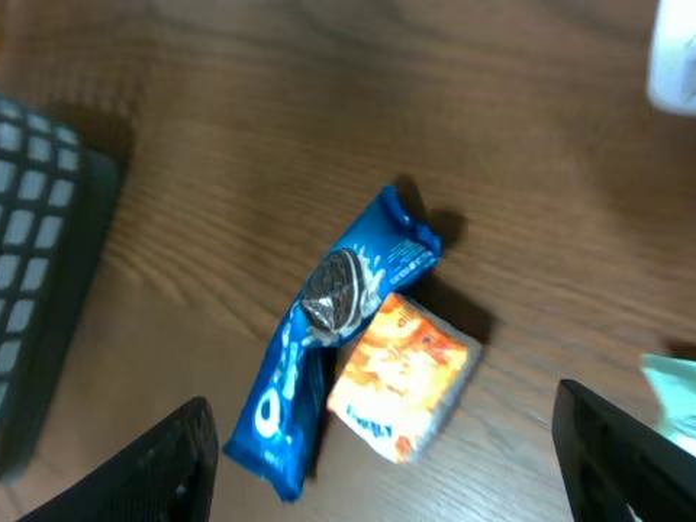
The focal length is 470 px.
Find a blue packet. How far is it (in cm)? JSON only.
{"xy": [386, 251], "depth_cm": 24.8}
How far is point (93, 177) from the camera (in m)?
0.408
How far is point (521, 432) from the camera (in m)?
0.229
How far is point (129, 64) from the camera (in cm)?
45.8
